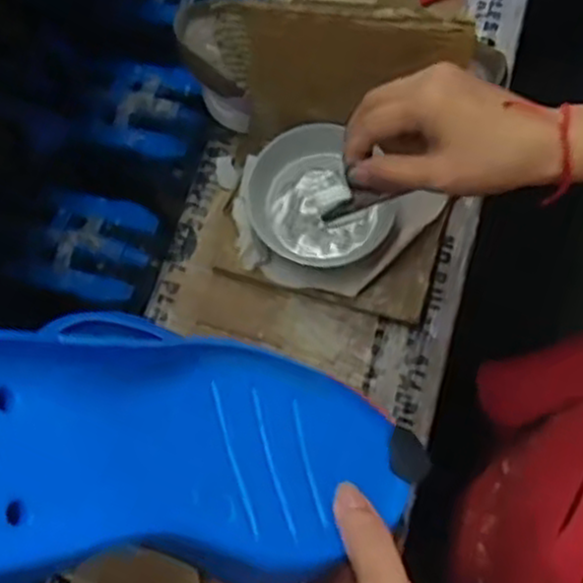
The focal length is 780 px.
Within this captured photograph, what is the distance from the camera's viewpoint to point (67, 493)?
0.26 m

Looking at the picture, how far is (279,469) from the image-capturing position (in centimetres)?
33.2

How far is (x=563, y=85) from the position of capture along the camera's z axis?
3.731ft

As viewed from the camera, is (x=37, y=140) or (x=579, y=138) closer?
(x=579, y=138)

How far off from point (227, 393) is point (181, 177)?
0.41 metres

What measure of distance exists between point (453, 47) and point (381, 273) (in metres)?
0.18

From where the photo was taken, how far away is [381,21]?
0.49m

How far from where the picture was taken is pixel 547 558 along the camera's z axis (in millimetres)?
456

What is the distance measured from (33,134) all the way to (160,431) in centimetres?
47.3

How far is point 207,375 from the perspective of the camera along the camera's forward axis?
328 millimetres

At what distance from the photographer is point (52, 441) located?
268mm

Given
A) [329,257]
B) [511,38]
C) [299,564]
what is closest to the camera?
[299,564]

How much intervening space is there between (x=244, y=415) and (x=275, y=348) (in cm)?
28.0

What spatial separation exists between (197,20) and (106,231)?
20.1cm

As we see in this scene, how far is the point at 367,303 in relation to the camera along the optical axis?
606 millimetres

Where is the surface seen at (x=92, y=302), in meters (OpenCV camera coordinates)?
(-0.168, 0.008, 0.670)

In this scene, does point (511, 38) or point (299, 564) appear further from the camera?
point (511, 38)

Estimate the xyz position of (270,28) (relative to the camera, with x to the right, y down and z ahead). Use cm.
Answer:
(-1.4, -17.9, 51.4)

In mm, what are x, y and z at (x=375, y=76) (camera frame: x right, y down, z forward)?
(61, -154, 542)

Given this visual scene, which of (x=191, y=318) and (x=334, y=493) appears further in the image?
(x=191, y=318)

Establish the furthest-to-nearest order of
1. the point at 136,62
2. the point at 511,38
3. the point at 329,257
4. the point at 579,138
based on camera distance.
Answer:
the point at 136,62 > the point at 511,38 > the point at 329,257 > the point at 579,138

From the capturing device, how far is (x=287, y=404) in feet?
1.15

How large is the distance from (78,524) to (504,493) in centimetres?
41.7
